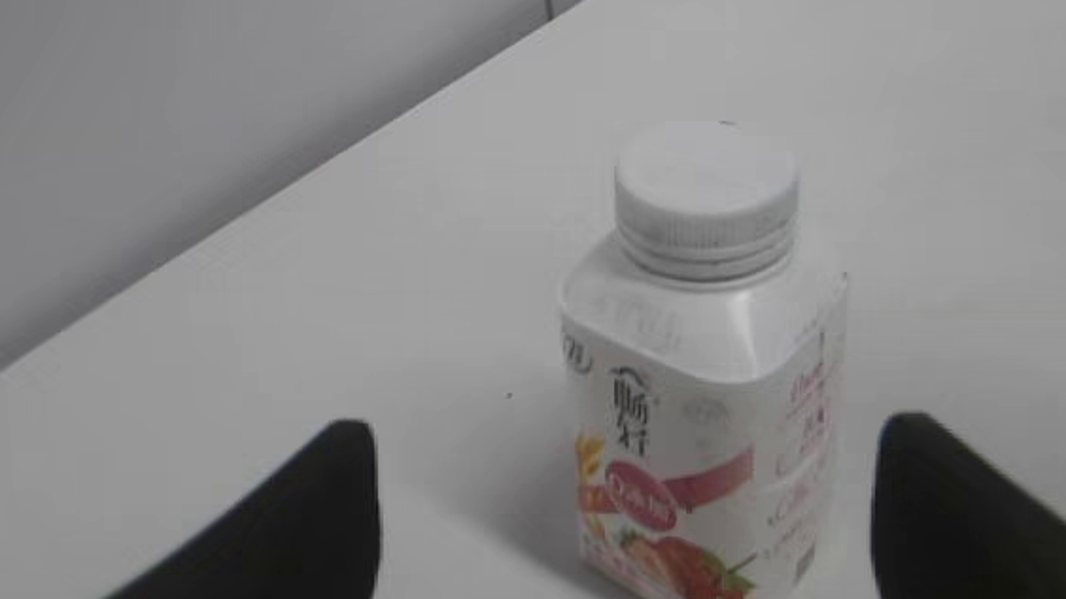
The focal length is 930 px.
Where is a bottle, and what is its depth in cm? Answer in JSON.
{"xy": [709, 452], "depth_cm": 19.7}
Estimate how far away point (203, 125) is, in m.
0.425
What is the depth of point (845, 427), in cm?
29.0
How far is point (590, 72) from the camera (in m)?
0.506
